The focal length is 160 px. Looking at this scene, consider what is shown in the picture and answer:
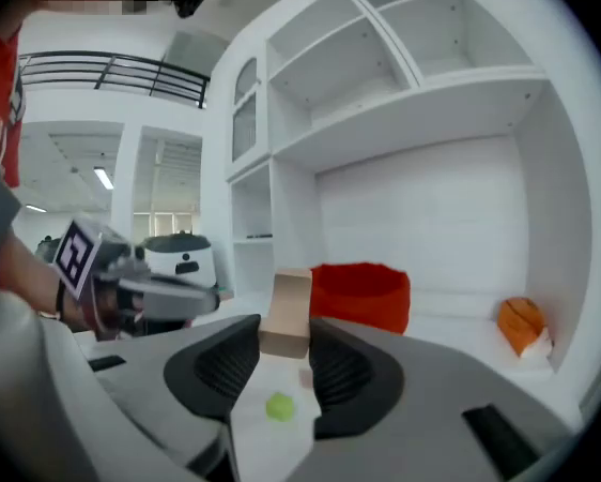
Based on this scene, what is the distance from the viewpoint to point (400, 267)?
444 mm

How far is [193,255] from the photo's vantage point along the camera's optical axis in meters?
0.943

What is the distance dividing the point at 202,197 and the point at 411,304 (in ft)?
6.255

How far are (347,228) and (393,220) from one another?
15.2cm

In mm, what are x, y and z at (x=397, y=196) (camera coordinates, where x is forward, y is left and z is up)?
(433, -287, 128)

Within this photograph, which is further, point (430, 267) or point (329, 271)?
point (430, 267)

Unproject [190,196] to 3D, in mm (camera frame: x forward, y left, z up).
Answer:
(3708, 2945, 1182)

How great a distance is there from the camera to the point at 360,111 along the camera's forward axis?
0.257m

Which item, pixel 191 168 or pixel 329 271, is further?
pixel 191 168

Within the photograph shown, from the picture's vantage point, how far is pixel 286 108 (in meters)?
0.463

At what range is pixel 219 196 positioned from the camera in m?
1.234

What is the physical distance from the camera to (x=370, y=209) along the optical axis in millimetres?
489

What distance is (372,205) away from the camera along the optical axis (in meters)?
0.483

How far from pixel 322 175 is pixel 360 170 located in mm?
146

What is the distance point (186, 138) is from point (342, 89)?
6.780ft

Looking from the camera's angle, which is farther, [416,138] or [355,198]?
[355,198]

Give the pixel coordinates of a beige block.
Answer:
(288,314)

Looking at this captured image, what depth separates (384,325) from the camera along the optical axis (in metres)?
0.163
